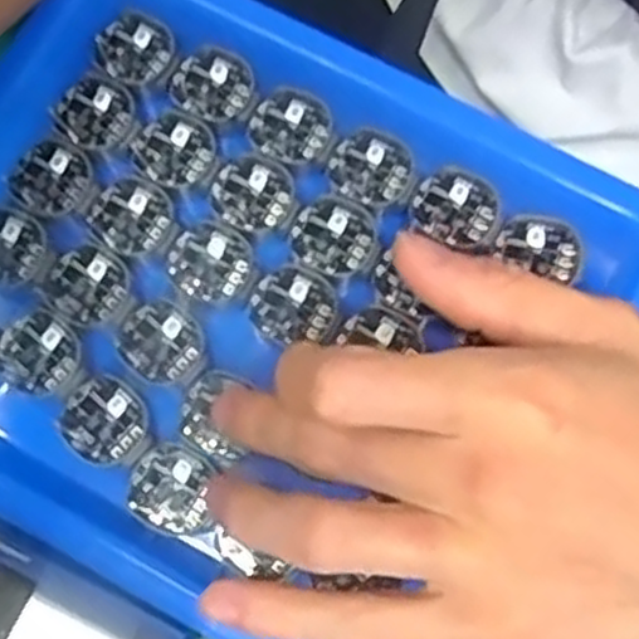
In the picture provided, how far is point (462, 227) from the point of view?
0.287 meters

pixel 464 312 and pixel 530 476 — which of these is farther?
pixel 464 312

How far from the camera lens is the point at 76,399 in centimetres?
27.6

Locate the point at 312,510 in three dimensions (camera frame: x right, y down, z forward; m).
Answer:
(-0.002, 0.044, 0.213)

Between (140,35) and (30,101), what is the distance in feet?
0.138

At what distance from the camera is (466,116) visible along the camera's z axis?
294mm

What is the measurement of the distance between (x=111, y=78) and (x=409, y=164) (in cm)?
10.1

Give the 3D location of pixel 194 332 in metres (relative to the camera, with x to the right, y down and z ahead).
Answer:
(-0.038, 0.004, 0.279)

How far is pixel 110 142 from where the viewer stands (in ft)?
0.960

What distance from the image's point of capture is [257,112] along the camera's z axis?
296 mm

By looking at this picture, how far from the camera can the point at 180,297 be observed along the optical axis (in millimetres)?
282

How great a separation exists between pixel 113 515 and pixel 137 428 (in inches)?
1.03

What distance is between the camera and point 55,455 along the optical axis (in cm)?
27.2

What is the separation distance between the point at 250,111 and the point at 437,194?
66mm

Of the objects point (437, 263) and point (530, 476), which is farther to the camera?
point (437, 263)

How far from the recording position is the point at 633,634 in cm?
22.0

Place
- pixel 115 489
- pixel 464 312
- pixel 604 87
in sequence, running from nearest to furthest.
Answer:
pixel 464 312, pixel 115 489, pixel 604 87

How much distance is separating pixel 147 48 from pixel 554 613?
211mm

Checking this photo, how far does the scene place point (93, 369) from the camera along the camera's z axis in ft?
0.910

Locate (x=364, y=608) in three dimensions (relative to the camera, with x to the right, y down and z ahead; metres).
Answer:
(0.010, 0.068, 0.218)

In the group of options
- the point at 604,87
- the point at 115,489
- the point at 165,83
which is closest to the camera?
the point at 115,489

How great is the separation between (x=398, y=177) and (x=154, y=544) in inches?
5.25

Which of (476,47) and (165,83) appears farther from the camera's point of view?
(476,47)
